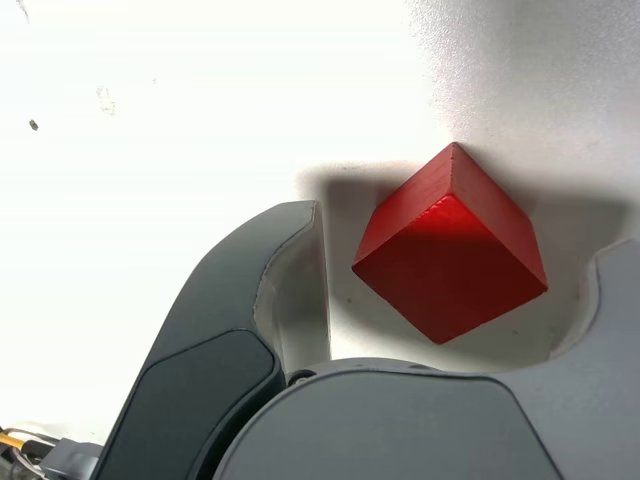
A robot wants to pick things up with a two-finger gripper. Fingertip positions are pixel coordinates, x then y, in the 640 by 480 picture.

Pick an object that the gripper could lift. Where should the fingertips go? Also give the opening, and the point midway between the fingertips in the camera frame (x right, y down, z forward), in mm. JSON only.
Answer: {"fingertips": [[351, 240], [561, 207]], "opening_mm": 71, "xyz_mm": [45, -5, 137]}

